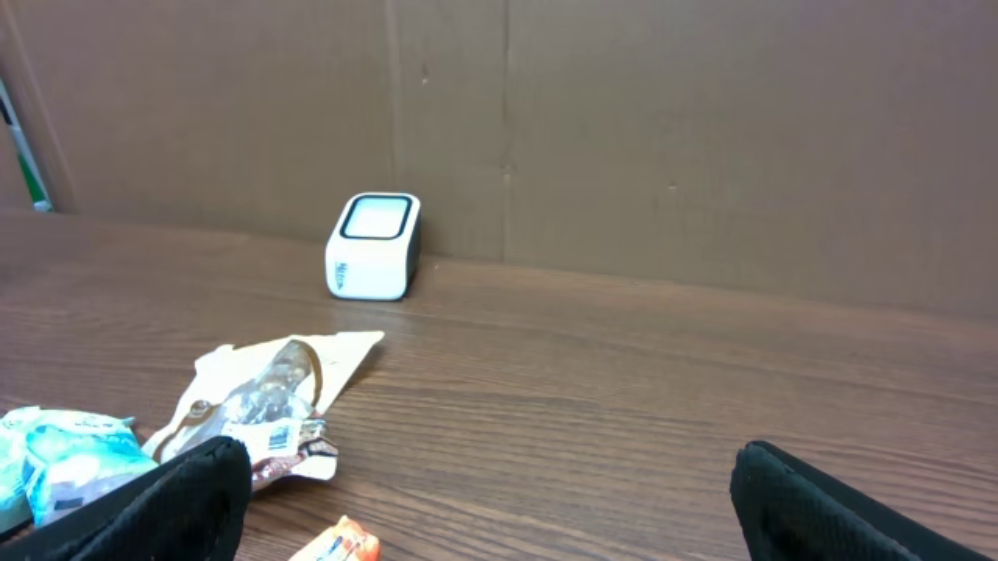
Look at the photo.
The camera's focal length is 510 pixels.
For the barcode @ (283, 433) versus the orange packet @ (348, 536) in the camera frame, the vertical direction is up.
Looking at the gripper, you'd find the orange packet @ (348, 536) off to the left in this shot.
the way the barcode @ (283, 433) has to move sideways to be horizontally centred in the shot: right.
